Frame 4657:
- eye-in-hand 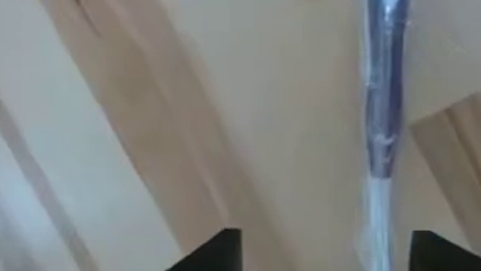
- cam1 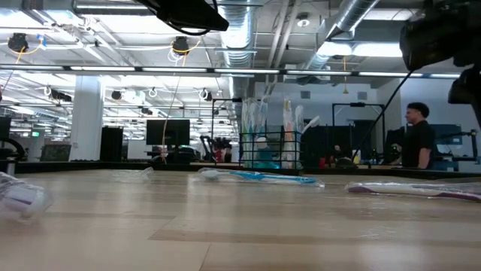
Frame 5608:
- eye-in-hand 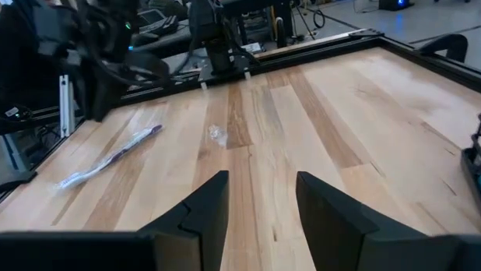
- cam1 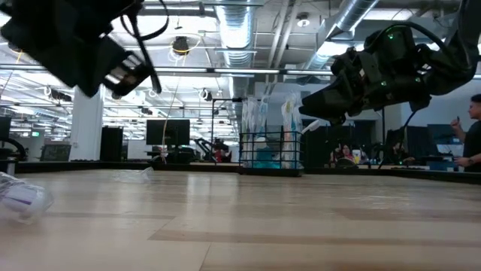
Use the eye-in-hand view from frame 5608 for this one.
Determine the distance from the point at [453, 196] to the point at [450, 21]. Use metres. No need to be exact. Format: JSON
{"estimate_m": 3.83}
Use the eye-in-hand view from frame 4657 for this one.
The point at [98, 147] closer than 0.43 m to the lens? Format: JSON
{"estimate": true}
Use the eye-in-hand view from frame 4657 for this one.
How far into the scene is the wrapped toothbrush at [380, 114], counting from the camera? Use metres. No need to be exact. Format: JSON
{"estimate_m": 0.15}
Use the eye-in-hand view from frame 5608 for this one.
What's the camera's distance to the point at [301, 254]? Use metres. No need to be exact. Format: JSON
{"estimate_m": 0.21}
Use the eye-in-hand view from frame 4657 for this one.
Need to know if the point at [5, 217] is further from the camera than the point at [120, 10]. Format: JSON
{"estimate": true}
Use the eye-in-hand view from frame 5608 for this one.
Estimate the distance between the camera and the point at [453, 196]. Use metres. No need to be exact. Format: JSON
{"estimate_m": 0.23}
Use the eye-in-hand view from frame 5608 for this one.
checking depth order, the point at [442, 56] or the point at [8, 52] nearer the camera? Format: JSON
{"estimate": "point at [442, 56]"}
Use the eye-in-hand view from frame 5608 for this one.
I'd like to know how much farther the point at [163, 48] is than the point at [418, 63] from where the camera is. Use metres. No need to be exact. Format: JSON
{"estimate_m": 0.49}
